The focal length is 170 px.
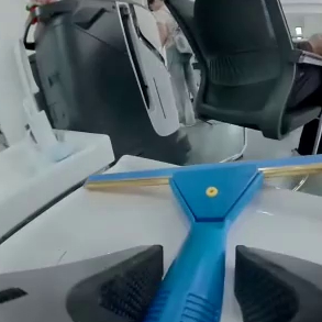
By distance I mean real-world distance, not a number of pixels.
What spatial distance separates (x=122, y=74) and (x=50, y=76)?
35.5cm

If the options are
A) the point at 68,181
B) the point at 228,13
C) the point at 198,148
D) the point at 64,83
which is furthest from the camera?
the point at 198,148

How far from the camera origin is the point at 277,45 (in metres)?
0.359

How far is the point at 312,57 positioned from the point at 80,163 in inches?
27.74

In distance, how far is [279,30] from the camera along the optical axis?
32.2 centimetres

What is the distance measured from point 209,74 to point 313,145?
0.719 meters

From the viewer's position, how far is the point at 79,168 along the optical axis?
1.033 feet

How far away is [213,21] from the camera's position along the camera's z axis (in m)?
0.464

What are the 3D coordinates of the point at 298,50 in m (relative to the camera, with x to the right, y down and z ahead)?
(0.368, -0.319, 0.318)

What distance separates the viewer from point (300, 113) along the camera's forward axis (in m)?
0.463

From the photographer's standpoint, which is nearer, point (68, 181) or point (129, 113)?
point (68, 181)

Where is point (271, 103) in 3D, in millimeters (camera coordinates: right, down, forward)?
(344, -188, 443)

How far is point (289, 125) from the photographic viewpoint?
0.445 m

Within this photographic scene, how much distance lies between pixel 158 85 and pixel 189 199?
98.0cm

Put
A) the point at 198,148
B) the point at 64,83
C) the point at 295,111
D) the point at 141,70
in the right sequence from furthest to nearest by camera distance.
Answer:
the point at 198,148 → the point at 141,70 → the point at 64,83 → the point at 295,111

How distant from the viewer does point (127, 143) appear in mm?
888

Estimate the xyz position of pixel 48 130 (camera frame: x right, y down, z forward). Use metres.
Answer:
(-0.346, -0.093, 0.482)

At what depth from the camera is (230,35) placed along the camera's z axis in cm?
46.3

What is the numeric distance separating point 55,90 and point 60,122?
159 mm

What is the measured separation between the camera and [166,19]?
1.390 m

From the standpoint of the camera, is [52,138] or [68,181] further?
[52,138]

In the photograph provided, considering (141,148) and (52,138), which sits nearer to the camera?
(52,138)

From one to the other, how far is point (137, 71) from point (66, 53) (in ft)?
1.180
